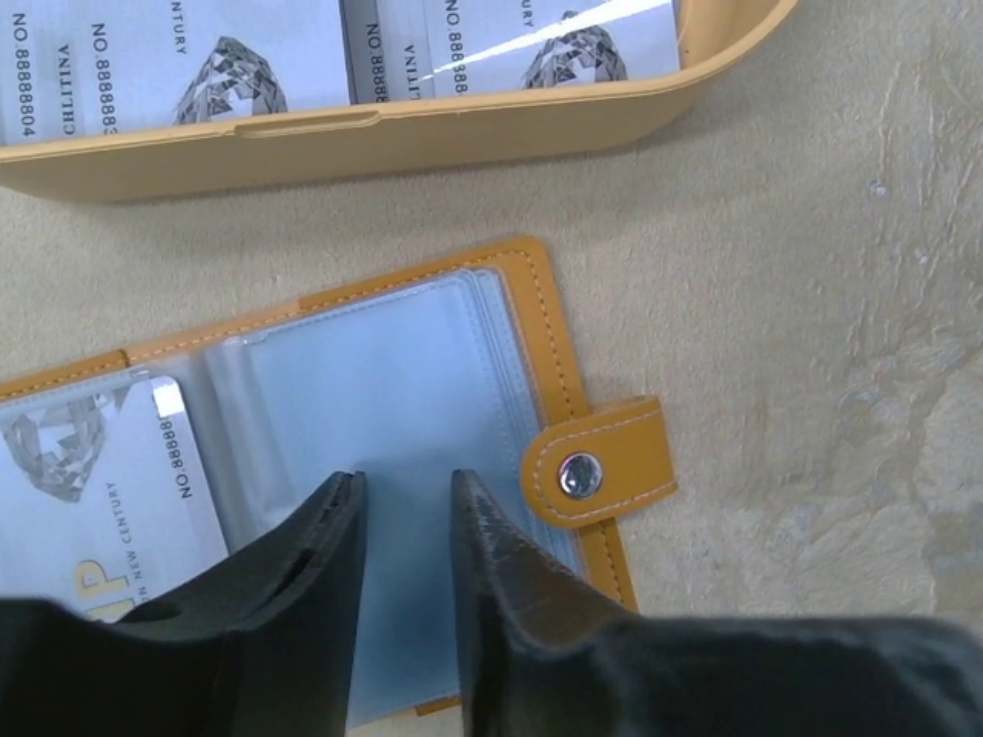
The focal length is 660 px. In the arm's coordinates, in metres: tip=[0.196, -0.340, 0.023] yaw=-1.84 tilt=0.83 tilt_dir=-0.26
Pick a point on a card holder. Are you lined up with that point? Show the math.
Card holder: at (401, 380)
Where the gripper would land if it went straight down: (407, 484)
Gap right in the image ≈ -0.001 m
Gap up in the image ≈ 0.024 m
Image right, in the arm's axes = (cos(yaw), sin(yaw)) = (cos(-1.84), sin(-1.84)) = (-0.266, -0.964)
Image up, in the arm's axes = (-sin(yaw), cos(yaw)) = (0.964, -0.266)
Move = gap right * image right + gap up * image up = -0.001 * (-0.266, -0.964) + 0.024 * (0.964, -0.266) = (0.023, -0.005) m
Target = tip + move = (0.196, -0.340) + (0.023, -0.005) = (0.219, -0.345) m
Distance to move = sqrt(0.023^2 + (-0.005)^2) = 0.024 m
Lined up (within 0.02 m)? 0.024 >= 0.02, so no
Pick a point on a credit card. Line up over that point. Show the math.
Credit card: at (80, 487)
Where the gripper would land if it went straight down: (407, 484)
Gap right in the image ≈ -0.074 m
Gap up in the image ≈ -0.001 m
Image right, in the arm's axes = (cos(yaw), sin(yaw)) = (cos(-1.84), sin(-1.84)) = (-0.266, -0.964)
Image up, in the arm's axes = (-sin(yaw), cos(yaw)) = (0.964, -0.266)
Move = gap right * image right + gap up * image up = -0.074 * (-0.266, -0.964) + (-0.001) * (0.964, -0.266) = (0.019, 0.072) m
Target = tip + move = (0.196, -0.340) + (0.019, 0.072) = (0.215, -0.268) m
Distance to move = sqrt(0.019^2 + 0.072^2) = 0.074 m
Already lined up (within 0.02 m)? 0.074 >= 0.02, so no
